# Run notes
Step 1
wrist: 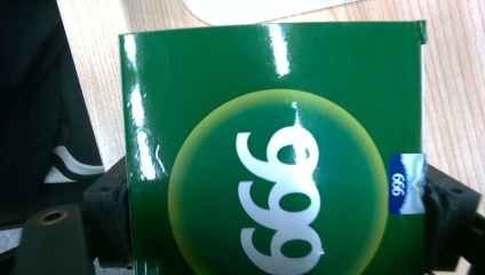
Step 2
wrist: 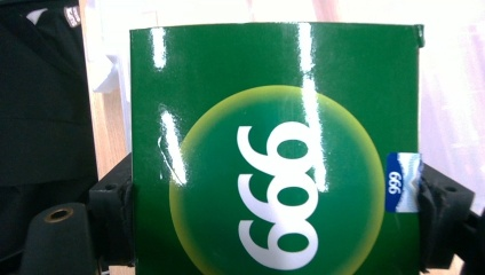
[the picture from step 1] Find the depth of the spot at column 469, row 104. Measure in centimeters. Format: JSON {"result_cm": 14.1}
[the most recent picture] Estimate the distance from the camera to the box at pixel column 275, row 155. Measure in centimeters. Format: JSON {"result_cm": 5.8}
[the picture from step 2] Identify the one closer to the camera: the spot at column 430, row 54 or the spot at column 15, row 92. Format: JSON {"result": "spot at column 15, row 92"}
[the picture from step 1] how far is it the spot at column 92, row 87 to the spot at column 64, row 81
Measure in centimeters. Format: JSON {"result_cm": 10.8}
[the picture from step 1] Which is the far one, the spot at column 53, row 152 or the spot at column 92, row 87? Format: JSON {"result": "spot at column 53, row 152"}
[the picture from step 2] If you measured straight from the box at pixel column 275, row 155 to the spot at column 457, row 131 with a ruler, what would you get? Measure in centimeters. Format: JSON {"result_cm": 29.6}
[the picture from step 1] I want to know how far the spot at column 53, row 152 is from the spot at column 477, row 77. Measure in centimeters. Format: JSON {"result_cm": 33.2}
